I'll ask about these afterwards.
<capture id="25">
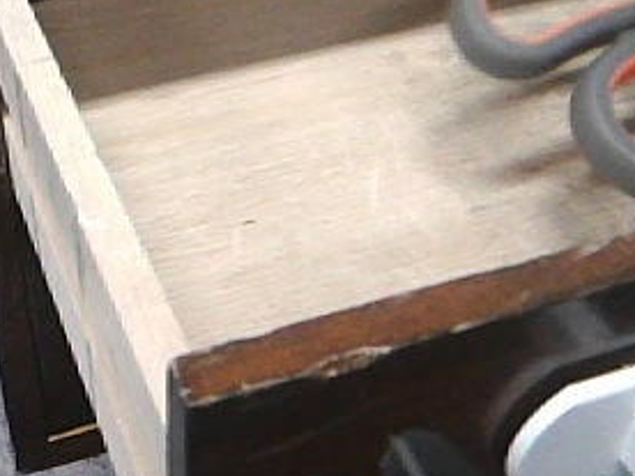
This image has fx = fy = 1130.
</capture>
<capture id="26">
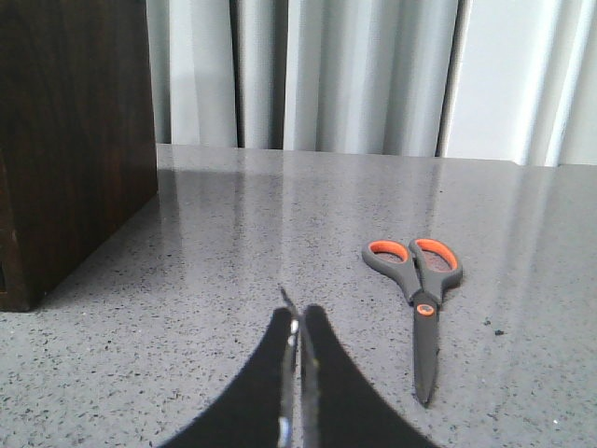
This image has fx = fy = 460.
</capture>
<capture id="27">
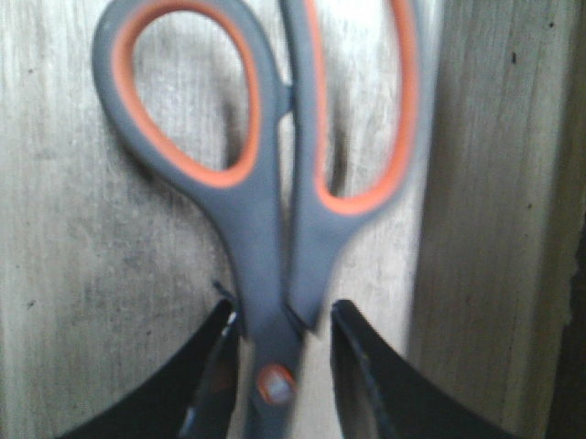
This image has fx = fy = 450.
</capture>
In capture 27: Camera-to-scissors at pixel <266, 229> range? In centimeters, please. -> about 10.6 centimeters
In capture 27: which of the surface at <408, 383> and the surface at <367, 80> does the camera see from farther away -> the surface at <367, 80>
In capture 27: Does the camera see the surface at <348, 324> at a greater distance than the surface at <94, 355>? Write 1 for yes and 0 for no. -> 0
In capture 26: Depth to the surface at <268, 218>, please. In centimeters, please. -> about 46.8 centimeters
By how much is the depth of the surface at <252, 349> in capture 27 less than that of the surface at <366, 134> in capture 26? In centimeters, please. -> 64.1 centimeters
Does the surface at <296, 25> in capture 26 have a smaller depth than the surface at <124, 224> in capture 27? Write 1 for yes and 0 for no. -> 0
